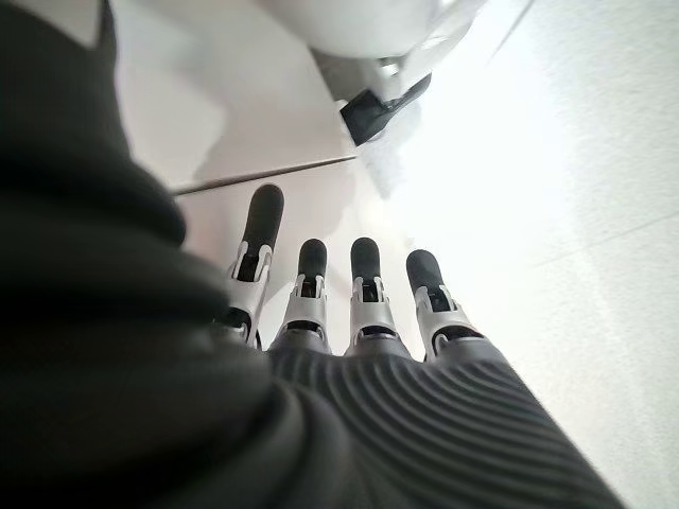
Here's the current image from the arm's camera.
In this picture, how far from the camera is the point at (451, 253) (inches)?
22.1 in
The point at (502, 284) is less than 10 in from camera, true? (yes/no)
No
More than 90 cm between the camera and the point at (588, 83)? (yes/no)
No
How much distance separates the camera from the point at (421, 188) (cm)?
54.1 cm
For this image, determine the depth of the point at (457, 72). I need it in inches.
18.8 in
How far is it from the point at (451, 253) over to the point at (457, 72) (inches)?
11.3 in
